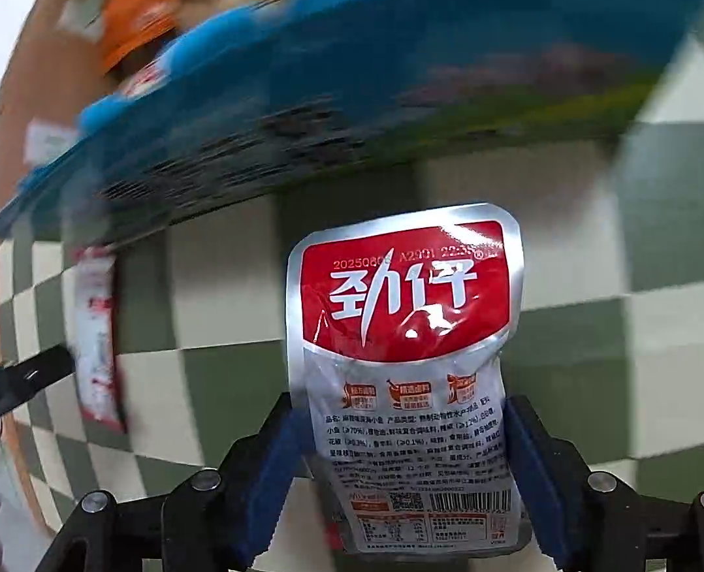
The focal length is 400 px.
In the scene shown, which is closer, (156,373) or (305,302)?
(305,302)

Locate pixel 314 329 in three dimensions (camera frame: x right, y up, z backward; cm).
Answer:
(-1.0, -1.2, -10.8)

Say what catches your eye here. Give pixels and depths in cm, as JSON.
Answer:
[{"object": "box", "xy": [373, 64], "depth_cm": 9.1}, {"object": "long packet", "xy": [97, 338], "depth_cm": 25.2}]

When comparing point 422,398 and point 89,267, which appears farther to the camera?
point 89,267

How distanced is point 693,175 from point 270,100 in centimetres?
16.8

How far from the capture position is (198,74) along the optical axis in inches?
3.28

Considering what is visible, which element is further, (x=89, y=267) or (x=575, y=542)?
(x=89, y=267)

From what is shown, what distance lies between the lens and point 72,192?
5.46 inches

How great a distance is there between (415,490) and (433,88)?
11.6 centimetres

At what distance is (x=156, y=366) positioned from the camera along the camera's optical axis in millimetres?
228

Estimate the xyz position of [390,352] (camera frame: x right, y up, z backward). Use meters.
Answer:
(0.010, -0.017, -0.100)

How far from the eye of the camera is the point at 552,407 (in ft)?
0.476

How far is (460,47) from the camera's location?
0.084 m

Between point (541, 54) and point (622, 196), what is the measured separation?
0.277 ft

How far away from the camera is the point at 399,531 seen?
11.4 cm

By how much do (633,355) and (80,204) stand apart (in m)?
0.250

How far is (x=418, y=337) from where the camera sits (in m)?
0.099

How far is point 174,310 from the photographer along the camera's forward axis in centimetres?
22.1
